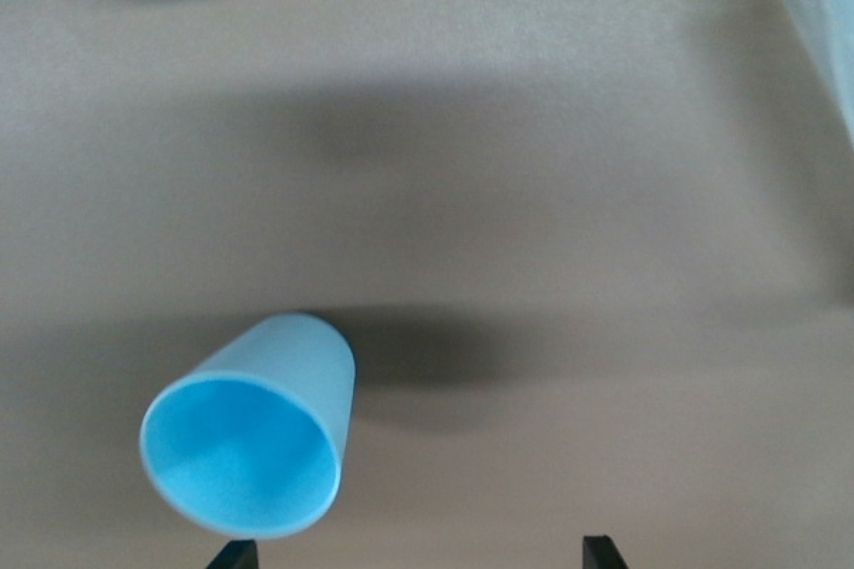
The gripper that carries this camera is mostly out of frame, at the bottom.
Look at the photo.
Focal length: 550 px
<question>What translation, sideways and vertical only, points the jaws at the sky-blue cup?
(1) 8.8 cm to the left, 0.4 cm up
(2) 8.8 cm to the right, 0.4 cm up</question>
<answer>(1)</answer>
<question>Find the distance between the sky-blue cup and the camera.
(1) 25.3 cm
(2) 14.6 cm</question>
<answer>(1)</answer>
